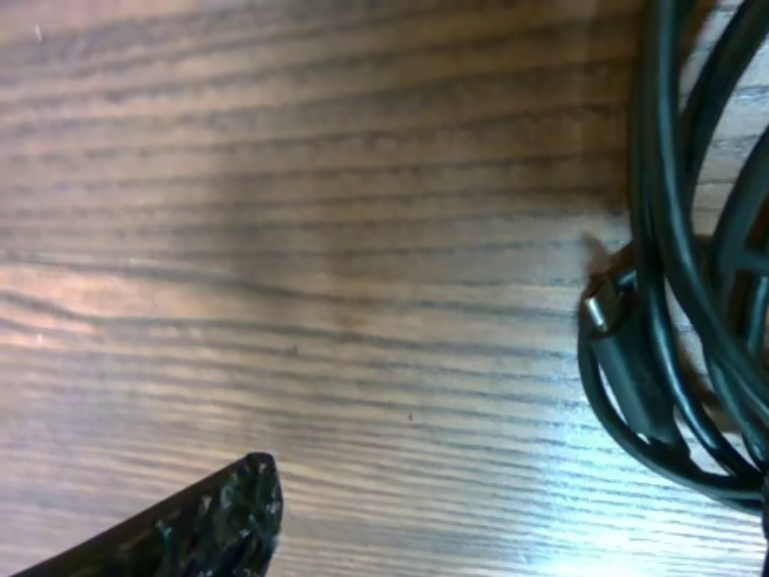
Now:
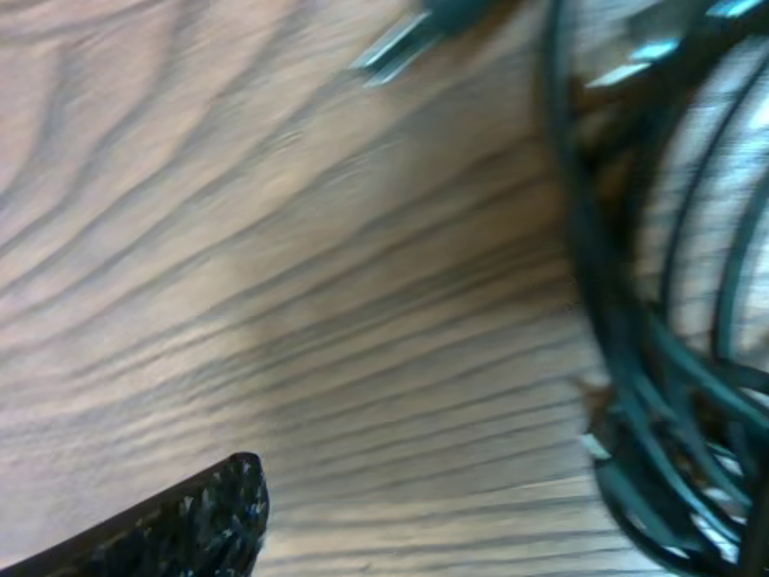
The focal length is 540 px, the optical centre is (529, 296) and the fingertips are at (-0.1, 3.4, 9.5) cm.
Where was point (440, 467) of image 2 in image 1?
[411, 241]
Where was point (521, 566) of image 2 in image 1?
[477, 380]
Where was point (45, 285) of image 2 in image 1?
out of view
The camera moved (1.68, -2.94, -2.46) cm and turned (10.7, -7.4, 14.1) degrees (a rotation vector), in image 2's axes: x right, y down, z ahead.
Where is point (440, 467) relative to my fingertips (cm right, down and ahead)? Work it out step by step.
Match in image 1: (411, 241)
Lens distortion: small
With the camera's turn undone = (411, 241) rotated by (-10.7, 7.4, -14.1) degrees = (484, 363)
Parallax in y = 363 - 467 = -104 px
Pixels from centre = 363 - 296 = 67 px
Depth = (focal length · move down - pixels from centre · move ahead) / parallax = (540 · (-2.94) - 67 · (-2.46)) / (-104) = (-1587.6 - (-164.82)) / (-104) = -1422.78 / (-104) = 13.7 cm
Right of the camera = (x - centre x) · depth / focal length = (440 - 529) · 13.7 / 540 = -2.3 cm
Down from the camera = (y - centre y) · depth / focal length = (467 - 296) · 13.7 / 540 = 4.3 cm
Offset = (right, down, depth) - fingertips = (-2.3, 4.3, 13.7) - (-0.1, 3.4, 9.5) = (-2.2, 0.9, 4.2) cm
Is that point where the fingertips would close? no
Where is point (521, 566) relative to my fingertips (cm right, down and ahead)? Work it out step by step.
Match in image 1: (477, 380)
Lens distortion: small
With the camera's turn undone = (477, 380) rotated by (-10.7, 7.4, -14.1) degrees = (581, 489)
Parallax in y = 489 - 566 = -77 px
Pixels from centre = 489 - 296 = 193 px
Depth = (focal length · move down - pixels from centre · move ahead) / parallax = (540 · (-2.94) - 193 · (-2.46)) / (-77) = (-1587.6 - (-474.78)) / (-77) = -1112.82 / (-77) = 14.5 cm
Right of the camera = (x - centre x) · depth / focal length = (521 - 529) · 14.5 / 540 = -0.2 cm
Down from the camera = (y - centre y) · depth / focal length = (566 - 296) · 14.5 / 540 = 7.2 cm
Offset = (right, down, depth) - fingertips = (-0.2, 7.2, 14.5) - (-0.1, 3.4, 9.5) = (-0.1, 3.8, 5.0) cm
Is that point where the fingertips would close? no
